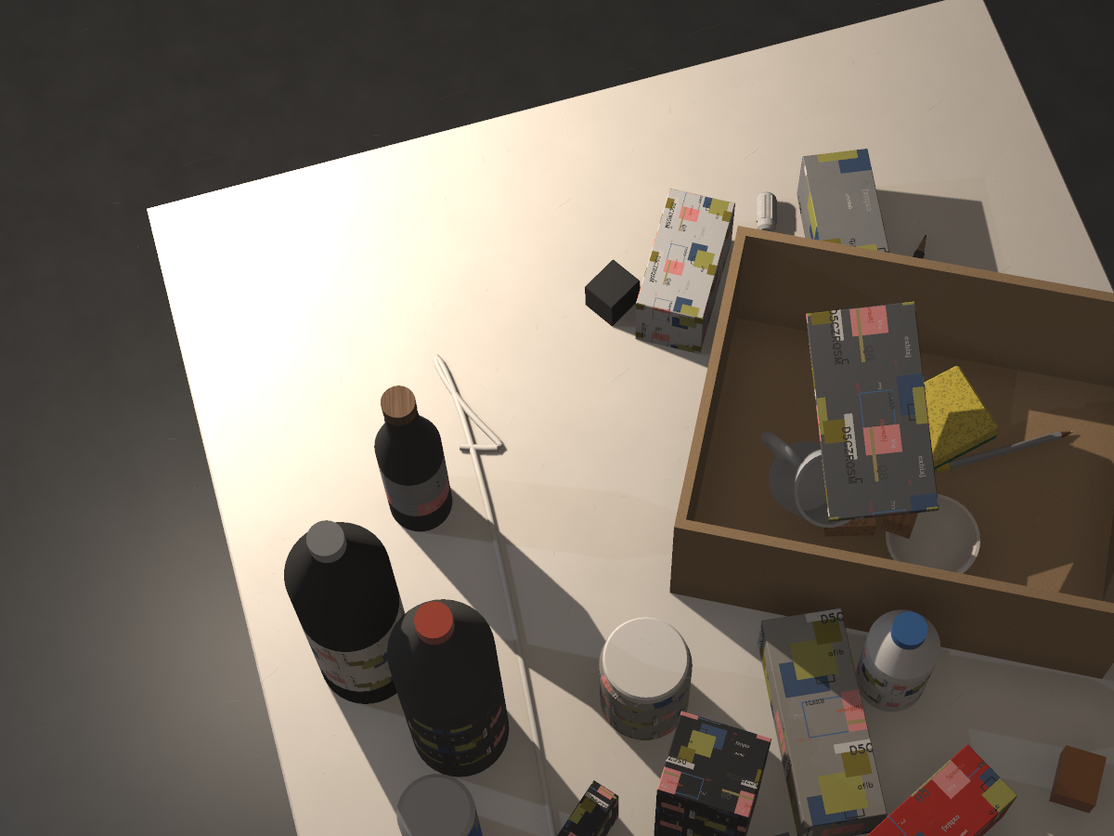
the box at [821, 724] observed depth (cm) = 186
viewer distance to the block at [612, 293] (cm) = 206
estimated depth of the bottle at [345, 607] (cm) = 172
pixel [751, 351] depth value (cm) = 207
depth of pixel [673, 91] (cm) = 220
pixel [987, 137] depth from viewpoint (cm) = 217
Euclidean distance the box at [821, 724] to the bottle at [345, 607] (cm) = 44
